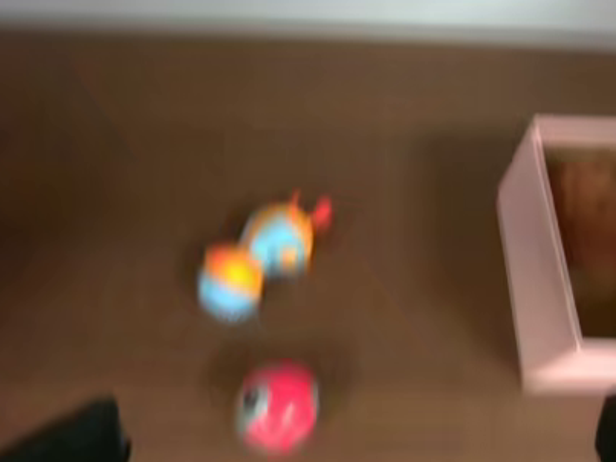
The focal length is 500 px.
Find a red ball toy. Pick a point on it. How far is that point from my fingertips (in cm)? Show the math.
Where the fingertips would meet: pixel (361, 419), depth ≈ 9.5 cm
Red ball toy: pixel (278, 395), depth ≈ 33.9 cm
Forward = object depth - fingertip depth = 33.9 - 9.5 = 24.4 cm
Right of the fingertips ≈ -5.9 cm
Down from the fingertips ≈ 7.0 cm
Straight-line distance = √(forward² + right² + down²) = √(24.4² + (-5.9)² + 7.0²) = 26.1 cm
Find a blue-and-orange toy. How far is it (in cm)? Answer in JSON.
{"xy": [271, 251], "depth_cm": 40.8}
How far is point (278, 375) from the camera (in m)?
0.348
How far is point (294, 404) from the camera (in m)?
0.340
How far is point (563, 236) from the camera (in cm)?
41.1
